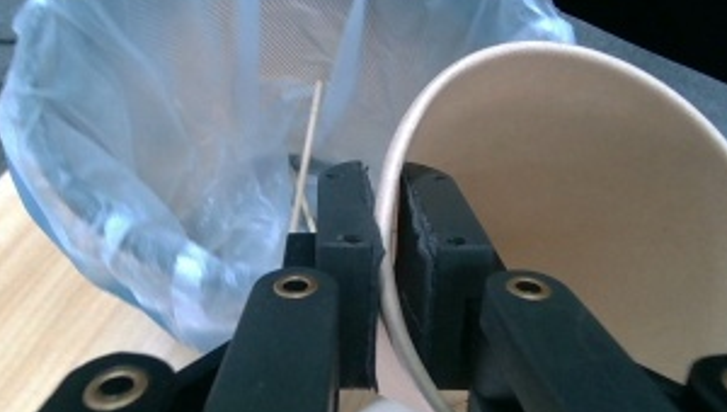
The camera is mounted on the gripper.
Question: Camera-wise, the spot at x=604, y=49 or the spot at x=253, y=182, which is closer?
Answer: spot at x=253, y=182

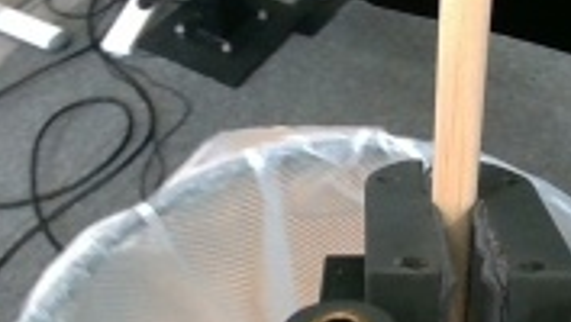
Question: Camera-wise, the spot at x=159, y=72 or the spot at x=556, y=204, which is closer?
Answer: spot at x=556, y=204

